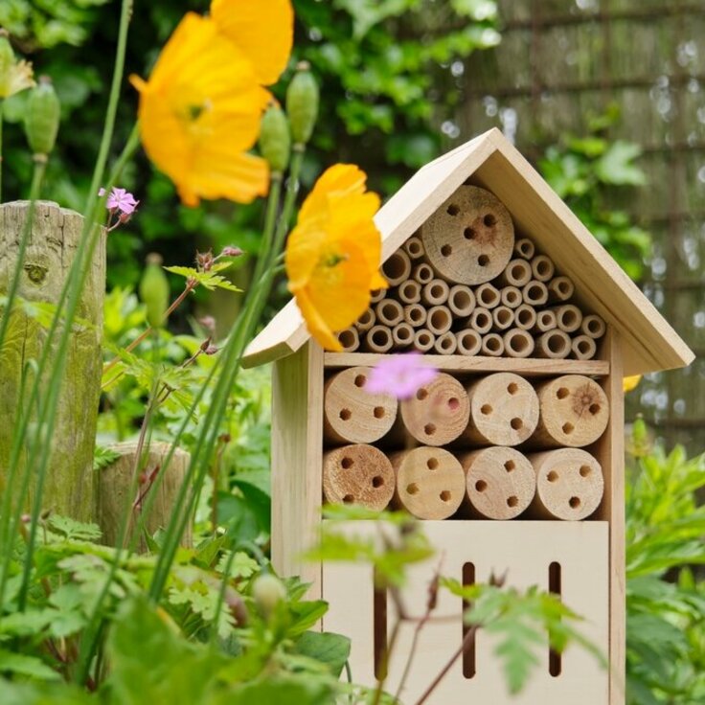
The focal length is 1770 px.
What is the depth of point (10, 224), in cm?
73.6
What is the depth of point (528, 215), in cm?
80.2
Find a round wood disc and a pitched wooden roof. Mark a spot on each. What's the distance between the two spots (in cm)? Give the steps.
Round wood disc: at (469, 237), depth ≈ 80.4 cm
Pitched wooden roof: at (534, 225), depth ≈ 80.4 cm
Gap across the image ≈ 3.0 cm
Depth gap = 80.4 − 80.4 = 0.0 cm
Straight-line distance = √(gap across the image² + depth gap²) = √(3.0² + 0.0²) = 3.0 cm
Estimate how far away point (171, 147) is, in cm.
51.7
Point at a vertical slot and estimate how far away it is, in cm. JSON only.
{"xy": [467, 627], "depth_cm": 79.4}
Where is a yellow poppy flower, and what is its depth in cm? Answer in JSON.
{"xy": [335, 254], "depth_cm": 55.9}
